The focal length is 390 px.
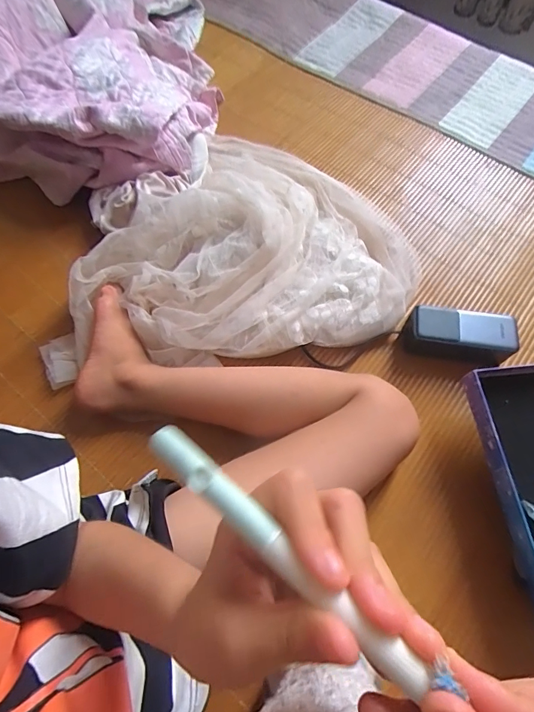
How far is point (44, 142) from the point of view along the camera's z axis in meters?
0.603

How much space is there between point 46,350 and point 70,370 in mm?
46

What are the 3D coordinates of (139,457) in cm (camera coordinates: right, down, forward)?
(-15.7, 12.5, 47.7)

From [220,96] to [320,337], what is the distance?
1.978ft

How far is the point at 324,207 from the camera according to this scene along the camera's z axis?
61.9cm

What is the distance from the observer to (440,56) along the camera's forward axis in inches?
31.35

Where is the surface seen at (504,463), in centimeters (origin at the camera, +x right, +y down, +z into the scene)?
(24.4, 11.1, 39.8)

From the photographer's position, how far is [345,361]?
21.02 inches

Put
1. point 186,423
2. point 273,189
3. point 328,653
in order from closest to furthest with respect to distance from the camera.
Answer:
1. point 328,653
2. point 186,423
3. point 273,189

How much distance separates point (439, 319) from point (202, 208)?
35.7cm

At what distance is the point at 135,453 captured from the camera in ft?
1.577

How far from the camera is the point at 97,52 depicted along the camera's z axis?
2.253 ft

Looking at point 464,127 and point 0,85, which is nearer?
point 0,85

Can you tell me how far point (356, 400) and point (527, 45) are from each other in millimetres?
1435

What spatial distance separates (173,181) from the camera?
65.5cm

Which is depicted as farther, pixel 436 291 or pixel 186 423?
pixel 436 291

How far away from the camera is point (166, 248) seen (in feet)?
1.830

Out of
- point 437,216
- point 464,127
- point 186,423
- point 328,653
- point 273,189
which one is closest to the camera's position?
point 328,653

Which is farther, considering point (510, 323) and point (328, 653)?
point (510, 323)

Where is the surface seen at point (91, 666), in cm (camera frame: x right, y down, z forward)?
(-11.3, 20.1, 25.1)

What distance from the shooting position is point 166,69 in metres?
0.764

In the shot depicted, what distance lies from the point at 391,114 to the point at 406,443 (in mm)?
648

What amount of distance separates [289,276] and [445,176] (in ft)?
1.234
